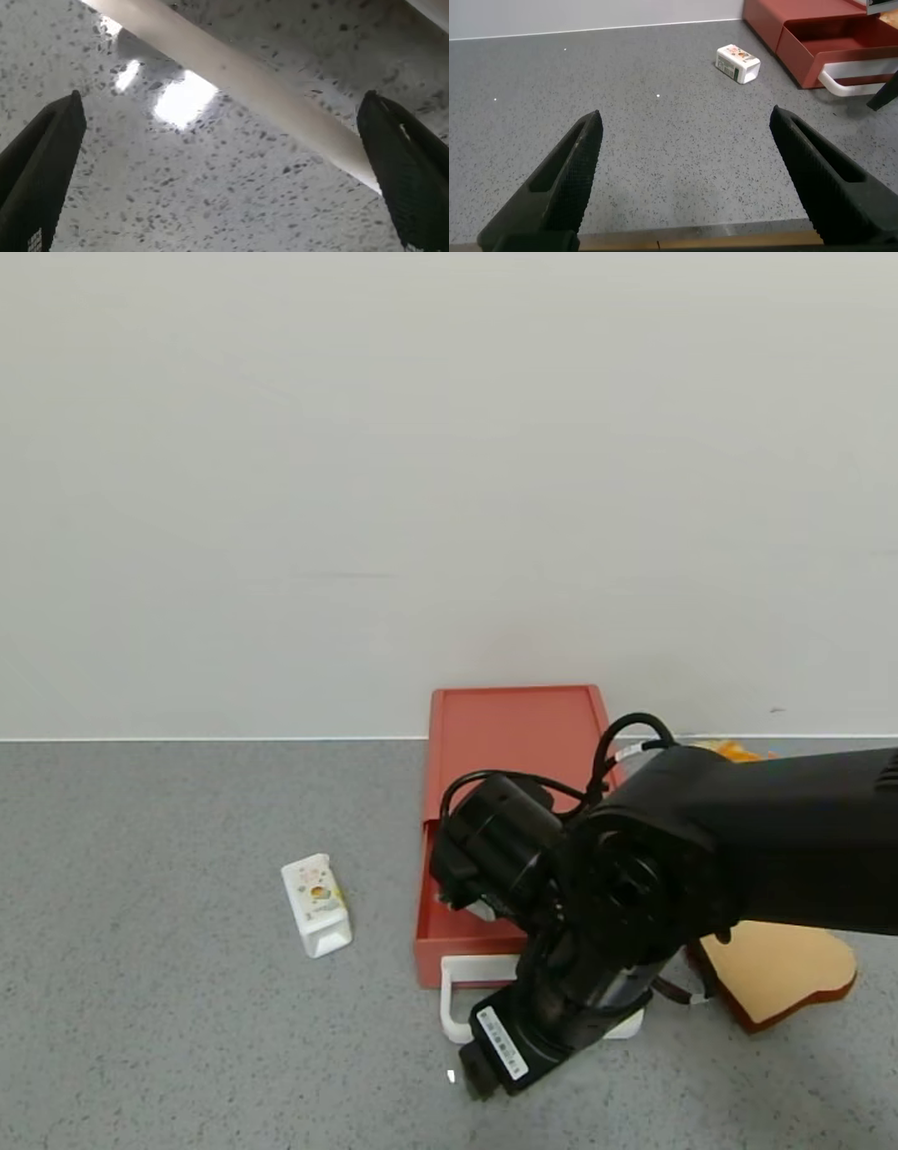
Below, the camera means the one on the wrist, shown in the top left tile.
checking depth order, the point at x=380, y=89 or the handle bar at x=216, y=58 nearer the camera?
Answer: handle bar at x=216, y=58
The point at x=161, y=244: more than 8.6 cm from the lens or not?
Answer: Yes.
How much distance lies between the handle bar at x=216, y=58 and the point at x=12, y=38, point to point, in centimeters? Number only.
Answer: 9.3
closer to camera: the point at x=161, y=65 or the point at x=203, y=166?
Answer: point at x=161, y=65
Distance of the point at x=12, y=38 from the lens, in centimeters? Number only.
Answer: 14.6
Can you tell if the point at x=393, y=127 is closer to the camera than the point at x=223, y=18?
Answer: Yes.
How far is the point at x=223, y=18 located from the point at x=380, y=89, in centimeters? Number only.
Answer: 6.9
